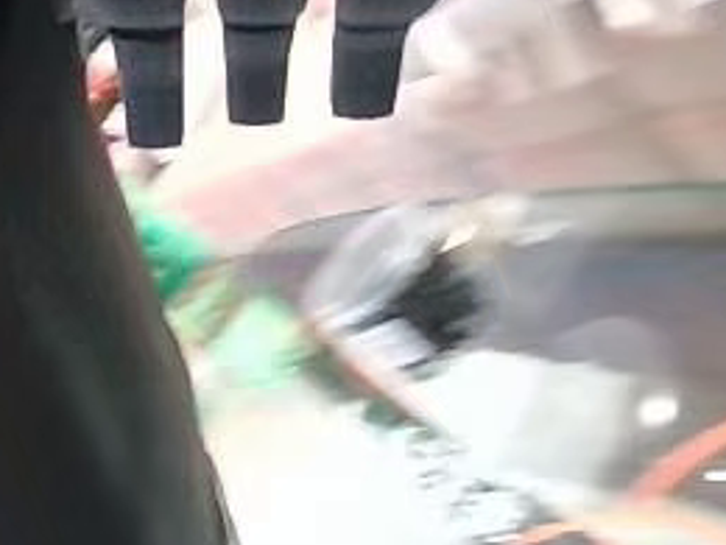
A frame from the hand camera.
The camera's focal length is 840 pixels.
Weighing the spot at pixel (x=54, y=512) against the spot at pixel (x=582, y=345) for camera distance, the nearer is the spot at pixel (x=54, y=512).
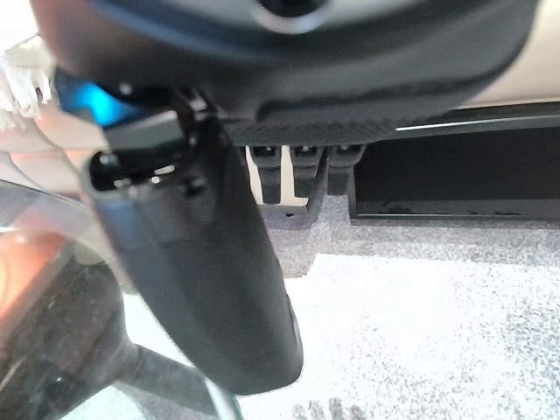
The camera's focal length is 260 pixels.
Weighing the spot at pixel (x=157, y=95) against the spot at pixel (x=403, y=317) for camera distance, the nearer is the spot at pixel (x=157, y=95).
